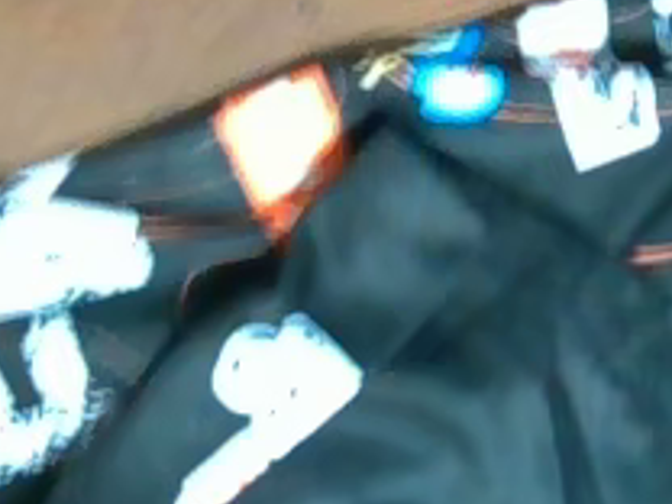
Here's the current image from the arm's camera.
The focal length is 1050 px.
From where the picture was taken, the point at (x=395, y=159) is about 25.0 centimetres away.
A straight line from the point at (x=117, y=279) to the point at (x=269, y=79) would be 6.0 centimetres long.
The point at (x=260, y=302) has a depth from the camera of 25.2 centimetres.
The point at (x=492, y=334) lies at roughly 25.6 centimetres from the camera.
